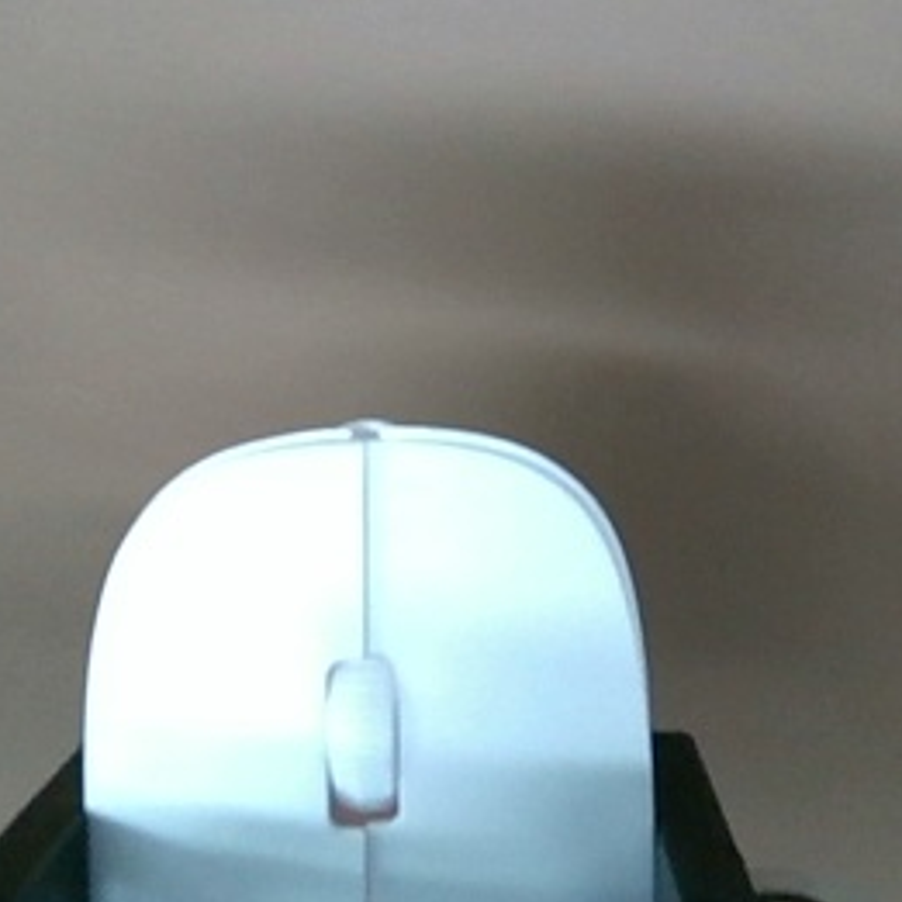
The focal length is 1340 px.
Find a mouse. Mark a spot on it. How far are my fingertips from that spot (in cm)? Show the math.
Where the fingertips would meet: pixel (386, 794), depth ≈ 16.4 cm
Mouse: pixel (371, 696), depth ≈ 13.5 cm
Ahead = object depth - fingertip depth = 13.5 - 16.4 = -2.9 cm
Right of the fingertips ≈ 0.0 cm
Down from the fingertips ≈ -2.1 cm
Straight-line distance = sqrt(ahead^2 + right^2 + down^2) = sqrt((-2.9)^2 + 0.0^2 + (-2.1)^2) = 3.6 cm
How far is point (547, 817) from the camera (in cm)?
13.6
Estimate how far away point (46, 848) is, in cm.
12.8
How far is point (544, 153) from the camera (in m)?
0.254
